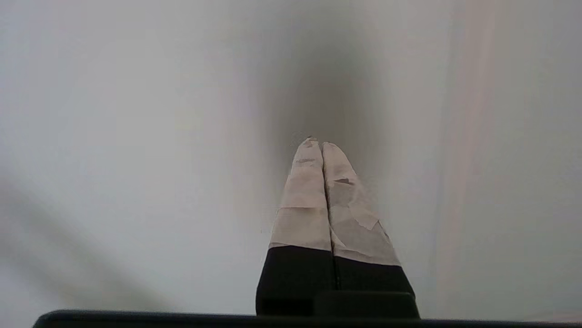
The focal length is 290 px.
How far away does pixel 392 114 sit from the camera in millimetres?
258

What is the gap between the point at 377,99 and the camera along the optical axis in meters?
0.252

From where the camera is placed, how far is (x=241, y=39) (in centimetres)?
22.7
